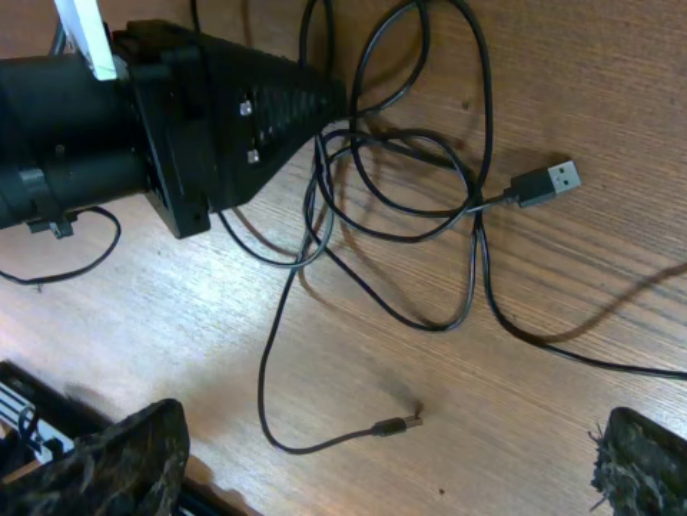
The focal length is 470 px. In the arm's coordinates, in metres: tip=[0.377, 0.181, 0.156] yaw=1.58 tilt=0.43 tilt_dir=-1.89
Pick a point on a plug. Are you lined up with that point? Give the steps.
Plug: pixel (541, 184)
Going straight down, the gripper lands at: (530, 240)
Offset right in the image ≈ 0.004 m
Offset up in the image ≈ 0.030 m
Image right, in the arm's axes = (cos(yaw), sin(yaw)) = (cos(1.58), sin(1.58)) = (-0.009, 1.000)
Image up, in the arm's axes = (-sin(yaw), cos(yaw)) = (-1.000, -0.009)
Move = offset right × image right + offset up × image up = 0.004 × (-0.009, 1.000) + 0.030 × (-1.000, -0.009) = (-0.030, 0.004) m
Target = tip + move = (0.377, 0.181) + (-0.030, 0.004) = (0.347, 0.185) m
Distance to move = √((-0.030)² + 0.004²) = 0.030 m
Lined up (within 0.02 m)? 0.030 ≥ 0.02, so no
